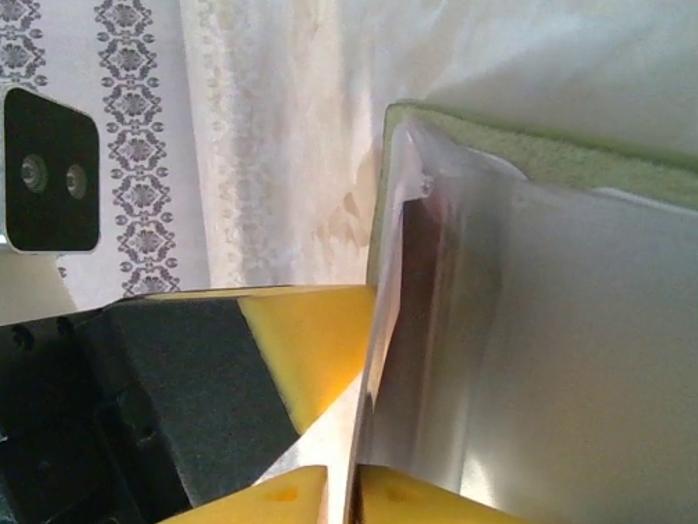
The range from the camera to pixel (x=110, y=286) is 67.6 cm.
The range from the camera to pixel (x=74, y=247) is 16.1 cm.
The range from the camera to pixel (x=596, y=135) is 8.4 cm.
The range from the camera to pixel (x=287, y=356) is 12.6 cm.
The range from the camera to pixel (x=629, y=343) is 7.9 cm.
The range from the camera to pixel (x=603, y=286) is 8.3 cm.
